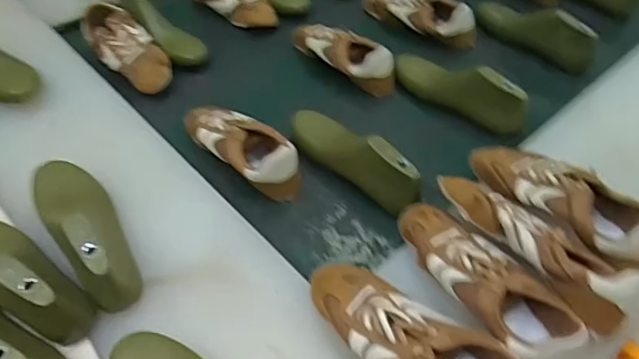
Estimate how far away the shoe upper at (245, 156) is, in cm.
75.5
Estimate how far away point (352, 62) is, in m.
0.887
